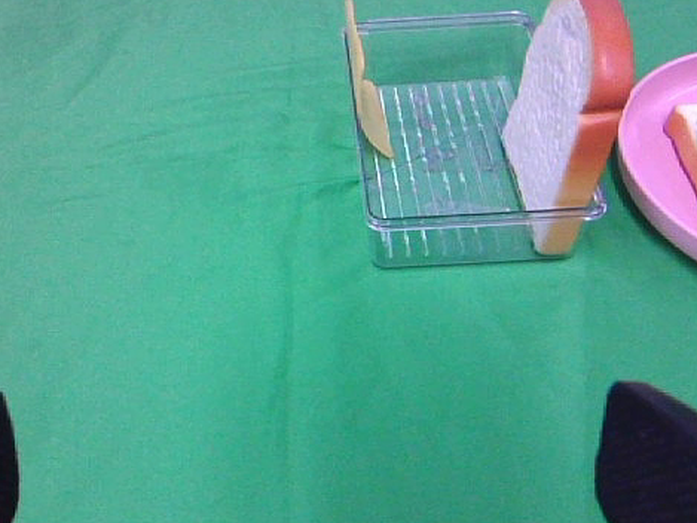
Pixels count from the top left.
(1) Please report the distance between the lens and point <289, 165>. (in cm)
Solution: 50.2
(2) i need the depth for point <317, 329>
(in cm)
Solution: 42.1
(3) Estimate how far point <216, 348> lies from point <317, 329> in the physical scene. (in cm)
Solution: 5.8
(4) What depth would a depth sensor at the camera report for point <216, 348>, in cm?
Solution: 41.1
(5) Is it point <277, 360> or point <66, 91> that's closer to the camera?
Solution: point <277, 360>
